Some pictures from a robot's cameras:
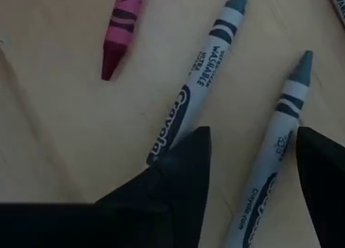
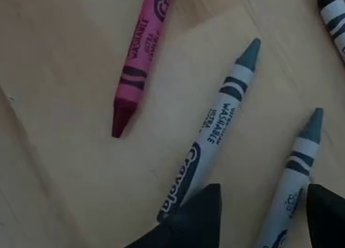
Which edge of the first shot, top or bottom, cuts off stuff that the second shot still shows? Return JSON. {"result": "top"}
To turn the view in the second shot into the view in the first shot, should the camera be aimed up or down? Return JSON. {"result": "down"}
